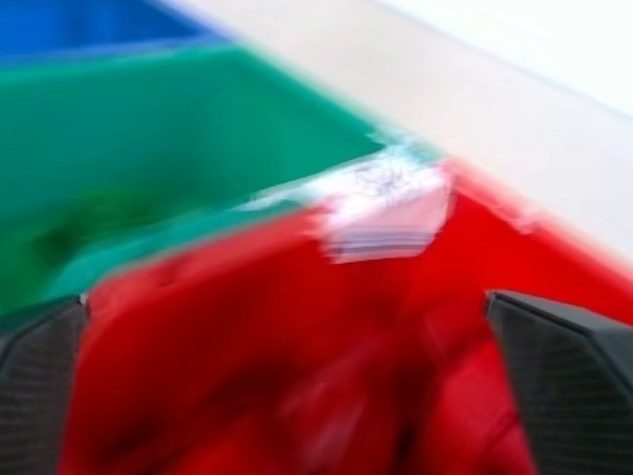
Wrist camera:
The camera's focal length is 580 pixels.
measured depth of the spot at pixel (396, 216): 20 centimeters
the red bin at pixel (312, 396) to the spot at pixel (189, 254) depth separation: 3 centimeters
camera-to-spot at pixel (49, 406) distance: 8 centimeters
the spot at pixel (350, 172) camera depth: 20 centimeters
farther from camera (the spot at pixel (211, 406) vs the spot at pixel (597, 398)): the spot at pixel (211, 406)
